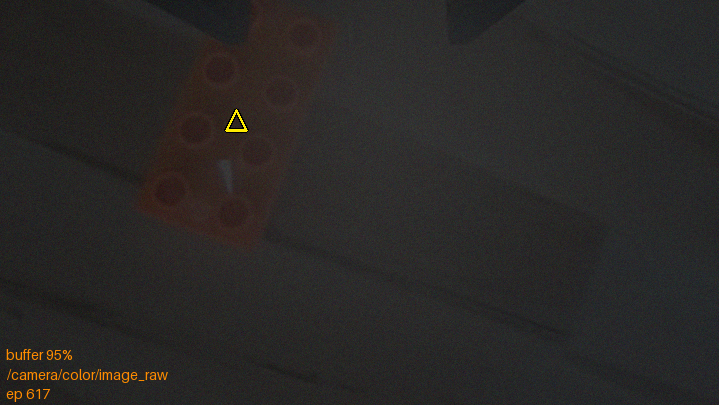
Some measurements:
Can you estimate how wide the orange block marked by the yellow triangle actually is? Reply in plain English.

The orange block marked by the yellow triangle is roughly 32 mm across.

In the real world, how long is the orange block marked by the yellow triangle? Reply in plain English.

The overall length of the orange block marked by the yellow triangle works out to 62 mm.

